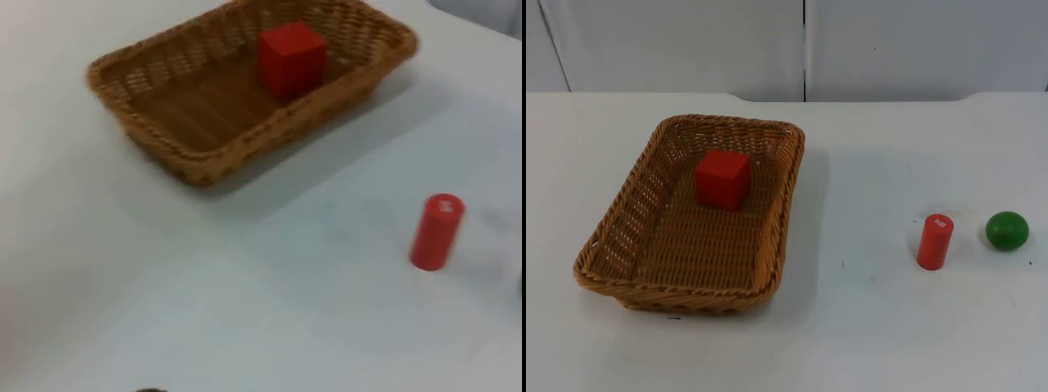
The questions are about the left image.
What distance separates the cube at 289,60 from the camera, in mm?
603 mm

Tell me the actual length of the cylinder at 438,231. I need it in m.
0.07 m

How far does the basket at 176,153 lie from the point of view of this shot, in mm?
524 mm

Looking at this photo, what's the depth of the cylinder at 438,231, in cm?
46 cm

